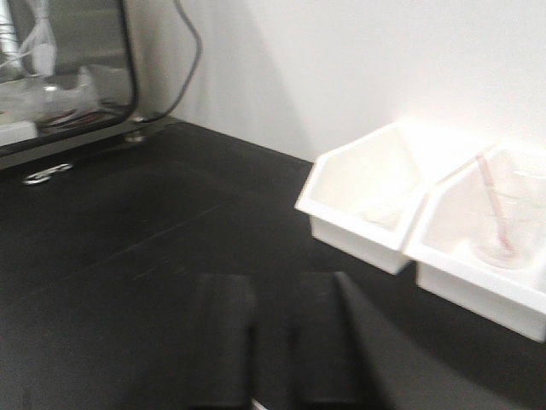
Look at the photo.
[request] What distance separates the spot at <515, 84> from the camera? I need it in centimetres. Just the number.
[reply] 54.4
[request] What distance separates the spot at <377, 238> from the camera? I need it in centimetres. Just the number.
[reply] 48.6
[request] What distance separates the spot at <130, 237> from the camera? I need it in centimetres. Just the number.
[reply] 61.7
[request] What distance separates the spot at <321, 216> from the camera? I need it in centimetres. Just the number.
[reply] 54.0
